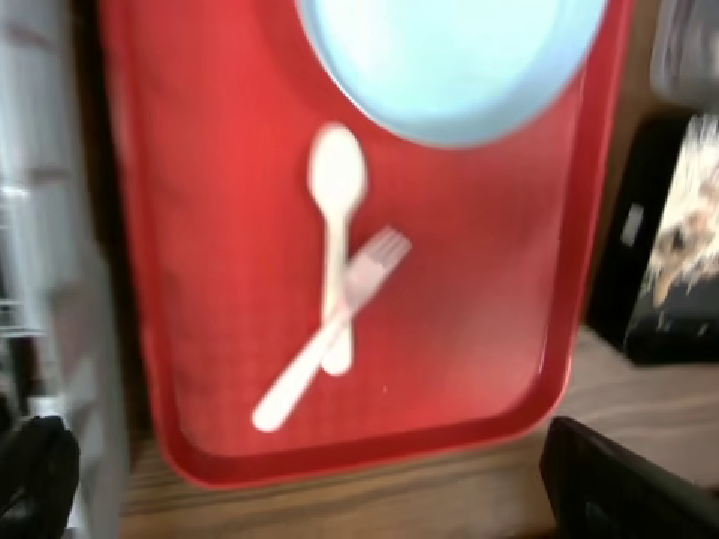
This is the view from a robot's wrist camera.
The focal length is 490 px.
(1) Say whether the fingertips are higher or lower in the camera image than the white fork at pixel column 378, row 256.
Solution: In the camera image, the fingertips appear lower than the white fork at pixel column 378, row 256.
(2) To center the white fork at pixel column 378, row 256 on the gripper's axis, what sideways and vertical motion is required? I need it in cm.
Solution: Go 4.4 cm to the right and 5.8 cm down.
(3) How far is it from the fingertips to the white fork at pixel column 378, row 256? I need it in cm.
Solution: About 22.9 cm from the white fork.
